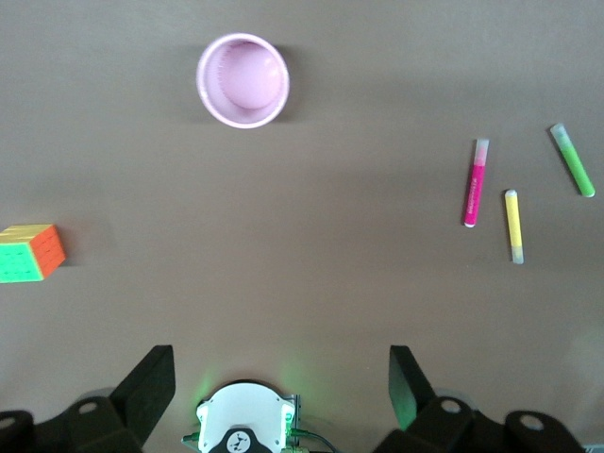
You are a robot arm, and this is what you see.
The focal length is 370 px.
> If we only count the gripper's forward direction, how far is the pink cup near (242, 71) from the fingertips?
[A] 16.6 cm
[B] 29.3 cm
B
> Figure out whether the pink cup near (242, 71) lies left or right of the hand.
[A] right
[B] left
B
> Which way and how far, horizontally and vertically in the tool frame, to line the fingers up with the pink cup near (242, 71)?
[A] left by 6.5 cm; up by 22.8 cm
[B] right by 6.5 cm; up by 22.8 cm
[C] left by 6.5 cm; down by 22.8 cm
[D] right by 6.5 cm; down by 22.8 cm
A
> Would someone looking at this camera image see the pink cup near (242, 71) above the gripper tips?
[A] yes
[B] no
A
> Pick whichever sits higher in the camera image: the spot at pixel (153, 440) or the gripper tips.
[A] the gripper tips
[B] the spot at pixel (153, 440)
A
